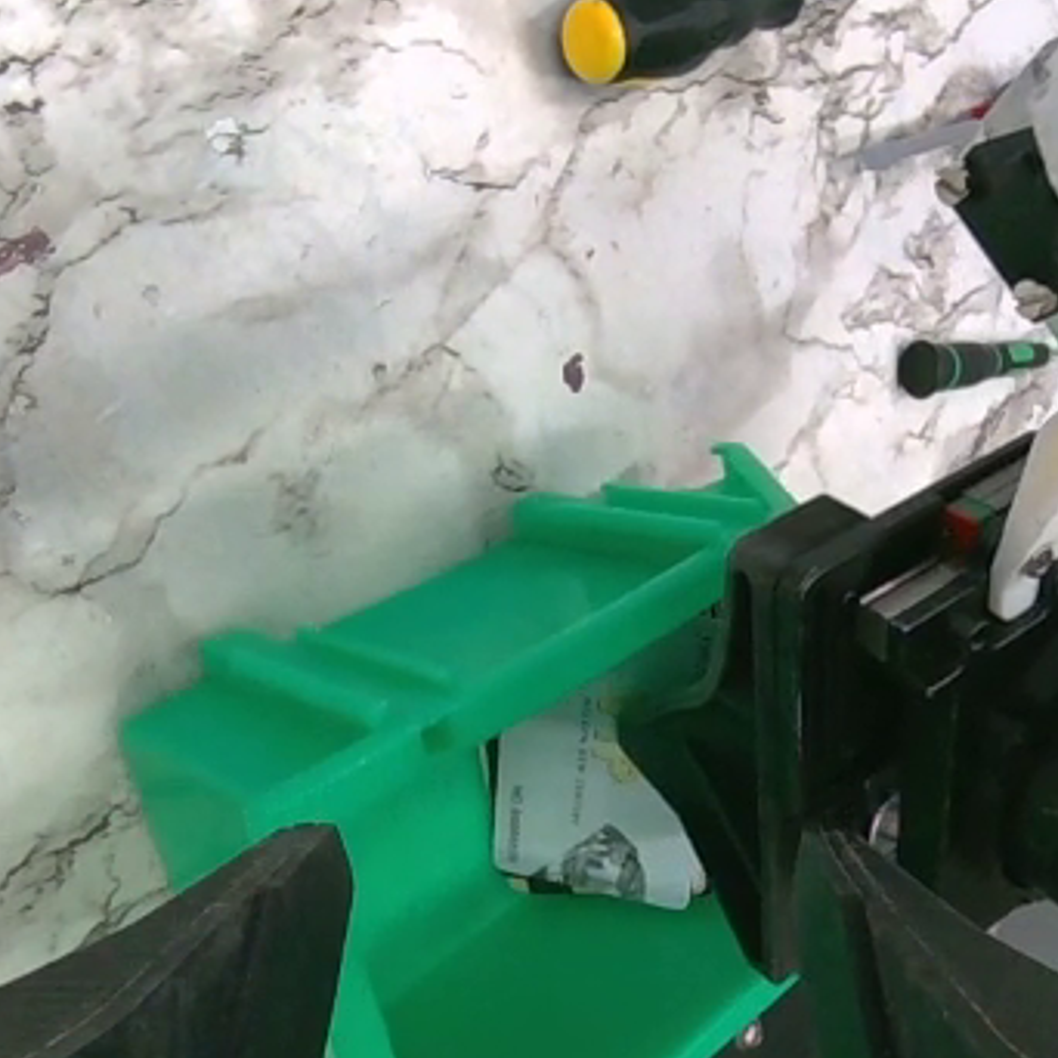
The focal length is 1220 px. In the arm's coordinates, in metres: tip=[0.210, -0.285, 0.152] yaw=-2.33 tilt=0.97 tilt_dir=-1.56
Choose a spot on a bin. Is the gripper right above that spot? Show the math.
Bin: pixel (428, 722)
Where the gripper would land: (89, 679)
Gap right in the image ≈ 0.026 m
Gap up in the image ≈ 0.000 m
Image right, in the arm's axes = (cos(yaw), sin(yaw)) = (cos(-2.33), sin(-2.33)) = (-0.688, -0.725)
Image up, in the arm's axes = (-sin(yaw), cos(yaw)) = (0.725, -0.688)
Move = gap right · image right + gap up · image up = 0.026 · (-0.688, -0.725) + 0.000 · (0.725, -0.688) = (-0.018, -0.019) m
Target = tip + move = (0.210, -0.285) + (-0.018, -0.019) = (0.192, -0.304) m
Length of the move = √((-0.018)² + (-0.019)²) = 0.026 m
Lined up (within 0.02 m)? 0.026 ≥ 0.02, so no
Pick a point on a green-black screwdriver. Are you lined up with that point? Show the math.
Green-black screwdriver: pixel (969, 360)
Where the gripper would land: (89, 679)
Gap right in the image ≈ 0.314 m
Gap up in the image ≈ 0.065 m
Image right, in the arm's axes = (cos(yaw), sin(yaw)) = (cos(-2.33), sin(-2.33)) = (-0.688, -0.725)
Image up, in the arm's axes = (-sin(yaw), cos(yaw)) = (0.725, -0.688)
Move = gap right · image right + gap up · image up = 0.314 · (-0.688, -0.725) + 0.065 · (0.725, -0.688) = (-0.169, -0.272) m
Target = tip + move = (0.210, -0.285) + (-0.169, -0.272) = (0.041, -0.557) m
Length of the move = √((-0.169)² + (-0.272)²) = 0.320 m
Lined up (within 0.02 m)? 0.320 ≥ 0.02, so no
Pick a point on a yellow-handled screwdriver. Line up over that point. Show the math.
Yellow-handled screwdriver: pixel (675, 10)
Where the gripper would land: (89, 679)
Gap right in the image ≈ 0.139 m
Gap up in the image ≈ 0.141 m
Image right, in the arm's axes = (cos(yaw), sin(yaw)) = (cos(-2.33), sin(-2.33)) = (-0.688, -0.725)
Image up, in the arm's axes = (-sin(yaw), cos(yaw)) = (0.725, -0.688)
Move = gap right · image right + gap up · image up = 0.139 · (-0.688, -0.725) + 0.141 · (0.725, -0.688) = (0.007, -0.198) m
Target = tip + move = (0.210, -0.285) + (0.007, -0.198) = (0.217, -0.483) m
Length of the move = √(0.007² + (-0.198)²) = 0.198 m
Already lined up (within 0.02 m)? 0.198 ≥ 0.02, so no
